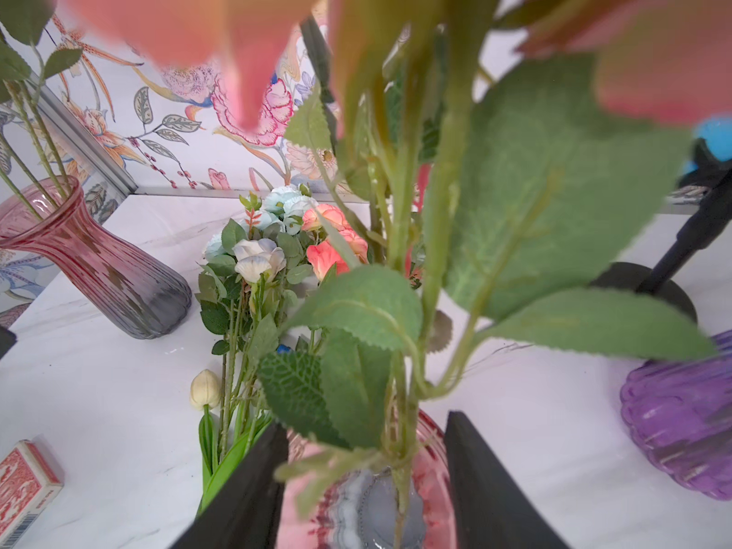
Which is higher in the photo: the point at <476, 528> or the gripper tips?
The gripper tips.
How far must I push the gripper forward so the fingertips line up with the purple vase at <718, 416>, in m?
0.096
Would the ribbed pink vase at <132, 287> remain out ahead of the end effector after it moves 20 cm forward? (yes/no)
Yes.
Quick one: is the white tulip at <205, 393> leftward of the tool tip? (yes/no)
Yes.
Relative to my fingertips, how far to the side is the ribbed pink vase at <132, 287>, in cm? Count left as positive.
31.7
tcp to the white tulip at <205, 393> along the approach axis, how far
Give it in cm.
20.1
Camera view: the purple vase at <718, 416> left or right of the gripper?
right
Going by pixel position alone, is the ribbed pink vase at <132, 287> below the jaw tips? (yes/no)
No.
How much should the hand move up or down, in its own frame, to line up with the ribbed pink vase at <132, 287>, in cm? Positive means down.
12.5
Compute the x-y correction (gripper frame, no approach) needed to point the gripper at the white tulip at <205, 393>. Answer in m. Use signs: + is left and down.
(0.194, 0.208)
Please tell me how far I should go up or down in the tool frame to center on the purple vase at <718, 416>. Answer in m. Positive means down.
0.110
